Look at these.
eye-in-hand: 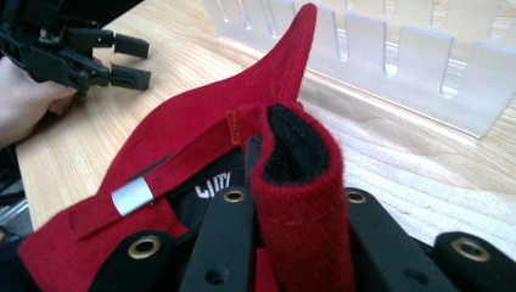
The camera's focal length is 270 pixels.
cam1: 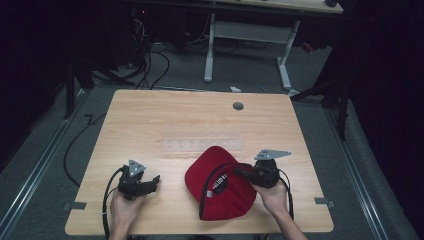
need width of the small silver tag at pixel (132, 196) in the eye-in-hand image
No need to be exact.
Around 0.03 metres

